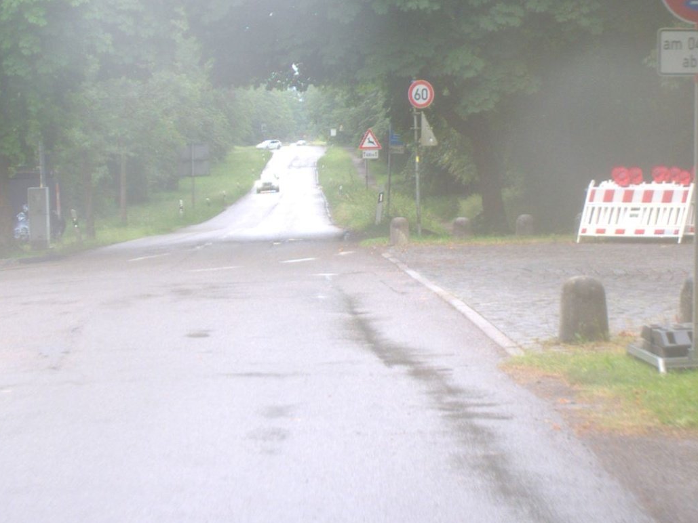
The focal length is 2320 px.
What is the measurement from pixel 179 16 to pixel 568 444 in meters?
41.4

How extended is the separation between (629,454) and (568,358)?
186 inches

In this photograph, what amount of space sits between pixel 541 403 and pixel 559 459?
2.64m

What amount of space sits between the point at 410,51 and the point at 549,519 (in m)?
41.6

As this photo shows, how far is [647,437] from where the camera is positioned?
42.3 ft

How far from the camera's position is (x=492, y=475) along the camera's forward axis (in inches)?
446

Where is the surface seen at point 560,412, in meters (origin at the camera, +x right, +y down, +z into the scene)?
(1.27, 0.90, 13.96)

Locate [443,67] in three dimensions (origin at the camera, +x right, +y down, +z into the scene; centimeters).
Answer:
(223, -458, 5500)

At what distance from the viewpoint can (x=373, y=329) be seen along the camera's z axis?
20.6m

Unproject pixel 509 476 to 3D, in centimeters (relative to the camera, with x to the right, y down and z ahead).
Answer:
(77, 103, 1123)

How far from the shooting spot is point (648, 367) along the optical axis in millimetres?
16171

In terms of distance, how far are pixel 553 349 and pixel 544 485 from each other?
6535mm

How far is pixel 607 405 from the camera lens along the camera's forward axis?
14.4m

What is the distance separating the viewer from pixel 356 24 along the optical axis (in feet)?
171

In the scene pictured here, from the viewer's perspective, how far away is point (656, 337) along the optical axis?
1842cm

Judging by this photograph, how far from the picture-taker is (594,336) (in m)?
18.1

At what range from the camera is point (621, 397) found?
48.5 ft
